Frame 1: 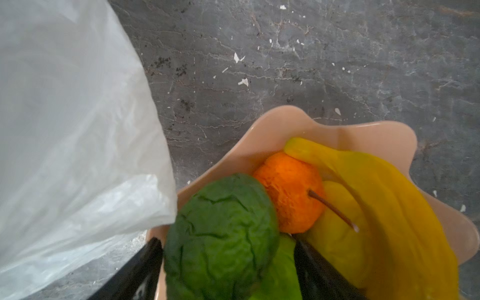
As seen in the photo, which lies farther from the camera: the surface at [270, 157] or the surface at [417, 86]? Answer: surface at [417, 86]
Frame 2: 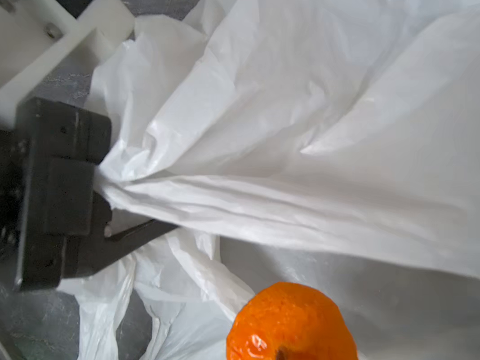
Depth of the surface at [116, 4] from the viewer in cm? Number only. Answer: 17.4
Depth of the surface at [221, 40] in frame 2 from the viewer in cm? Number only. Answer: 13.2
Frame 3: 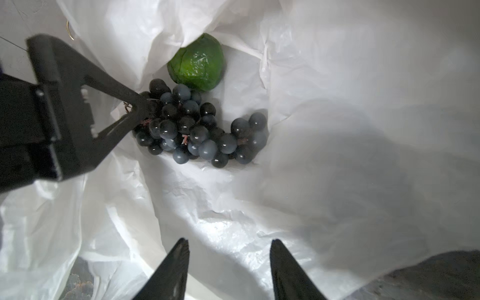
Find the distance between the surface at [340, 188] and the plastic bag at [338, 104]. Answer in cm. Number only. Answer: 7.1
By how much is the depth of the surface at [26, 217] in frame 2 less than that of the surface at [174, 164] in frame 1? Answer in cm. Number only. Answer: 4.9
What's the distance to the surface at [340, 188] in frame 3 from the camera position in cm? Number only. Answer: 14.1
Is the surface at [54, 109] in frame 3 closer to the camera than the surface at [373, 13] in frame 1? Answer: yes
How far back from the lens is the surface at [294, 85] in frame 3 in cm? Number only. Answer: 17.3
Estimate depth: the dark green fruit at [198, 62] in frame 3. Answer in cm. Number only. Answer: 17.3
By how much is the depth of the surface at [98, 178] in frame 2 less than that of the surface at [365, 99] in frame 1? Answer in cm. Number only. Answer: 6.6
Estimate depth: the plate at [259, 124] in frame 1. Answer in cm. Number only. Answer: 11.0
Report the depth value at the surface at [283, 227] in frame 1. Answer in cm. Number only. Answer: 11.4
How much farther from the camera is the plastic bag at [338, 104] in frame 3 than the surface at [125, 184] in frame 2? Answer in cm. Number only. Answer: 2.5
